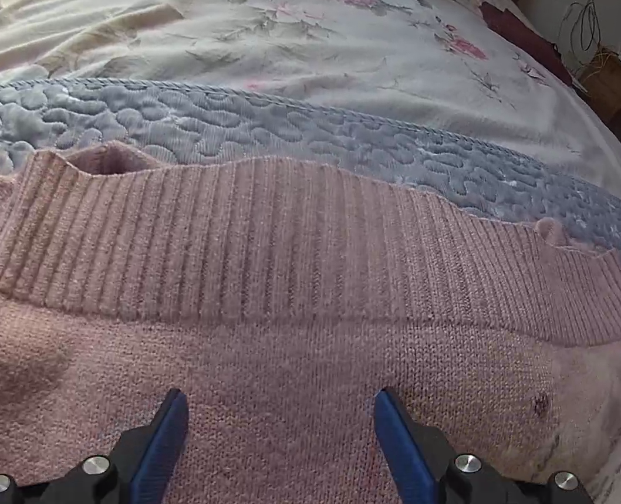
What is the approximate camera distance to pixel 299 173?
0.161 metres

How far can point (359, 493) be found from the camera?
4.61 inches

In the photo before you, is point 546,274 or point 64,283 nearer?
point 64,283

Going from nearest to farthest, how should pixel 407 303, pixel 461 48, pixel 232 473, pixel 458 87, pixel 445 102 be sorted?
1. pixel 232 473
2. pixel 407 303
3. pixel 445 102
4. pixel 458 87
5. pixel 461 48

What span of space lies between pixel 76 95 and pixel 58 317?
196mm

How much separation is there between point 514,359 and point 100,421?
17.4 cm

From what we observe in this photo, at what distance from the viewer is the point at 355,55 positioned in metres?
0.385

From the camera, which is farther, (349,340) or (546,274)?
(546,274)

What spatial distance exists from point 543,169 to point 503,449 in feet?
1.142

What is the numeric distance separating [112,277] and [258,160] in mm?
84

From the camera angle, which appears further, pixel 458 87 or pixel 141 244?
pixel 458 87

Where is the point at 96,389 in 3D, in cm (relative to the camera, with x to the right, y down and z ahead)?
(-8.0, 5.0, 11.1)

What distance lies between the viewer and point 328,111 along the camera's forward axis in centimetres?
30.0

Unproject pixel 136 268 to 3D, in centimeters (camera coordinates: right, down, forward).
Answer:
(-7.2, 0.5, 13.8)

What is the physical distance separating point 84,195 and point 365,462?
0.176 metres

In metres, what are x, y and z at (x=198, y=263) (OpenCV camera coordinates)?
(-0.045, 0.004, 0.142)

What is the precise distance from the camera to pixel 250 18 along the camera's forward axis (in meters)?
0.383

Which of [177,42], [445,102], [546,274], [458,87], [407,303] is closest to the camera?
[407,303]

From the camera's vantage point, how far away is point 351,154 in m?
0.281

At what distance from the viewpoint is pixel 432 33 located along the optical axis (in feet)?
1.728

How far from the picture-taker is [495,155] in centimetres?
33.7

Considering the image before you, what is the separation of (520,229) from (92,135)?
286mm

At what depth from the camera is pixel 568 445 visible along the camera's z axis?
13.3cm
